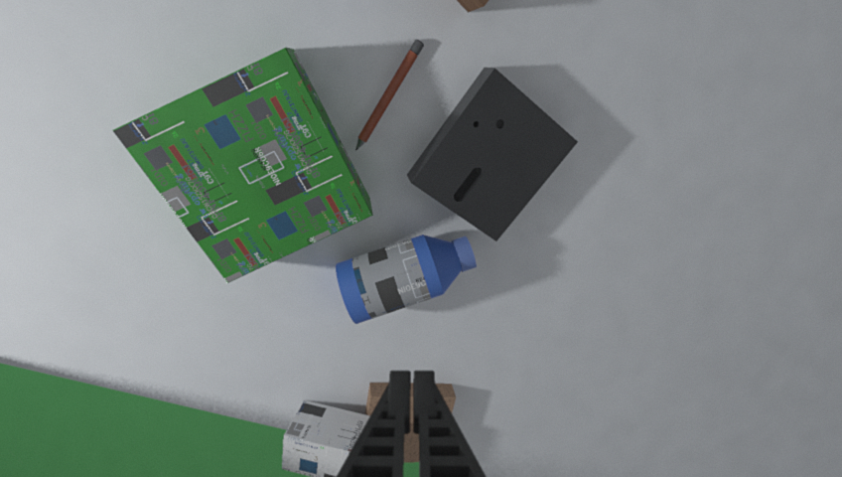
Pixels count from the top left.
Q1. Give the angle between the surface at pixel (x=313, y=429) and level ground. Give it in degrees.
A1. About 90°

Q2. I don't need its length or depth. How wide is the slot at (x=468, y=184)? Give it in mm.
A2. About 10 millimeters

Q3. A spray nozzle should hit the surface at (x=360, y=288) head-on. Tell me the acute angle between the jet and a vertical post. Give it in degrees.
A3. About 29°

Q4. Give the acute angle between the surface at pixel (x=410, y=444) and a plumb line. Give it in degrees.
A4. About 90°

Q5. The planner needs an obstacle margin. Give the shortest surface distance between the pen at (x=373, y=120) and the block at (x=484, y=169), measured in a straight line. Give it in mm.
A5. About 45 millimeters

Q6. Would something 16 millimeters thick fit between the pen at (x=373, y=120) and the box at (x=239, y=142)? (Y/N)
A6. N

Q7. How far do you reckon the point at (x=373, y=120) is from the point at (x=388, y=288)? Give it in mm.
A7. About 137 millimeters

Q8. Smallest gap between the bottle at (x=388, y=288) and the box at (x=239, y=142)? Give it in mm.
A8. About 34 millimeters

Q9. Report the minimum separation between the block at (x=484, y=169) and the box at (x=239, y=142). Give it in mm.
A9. About 38 millimeters

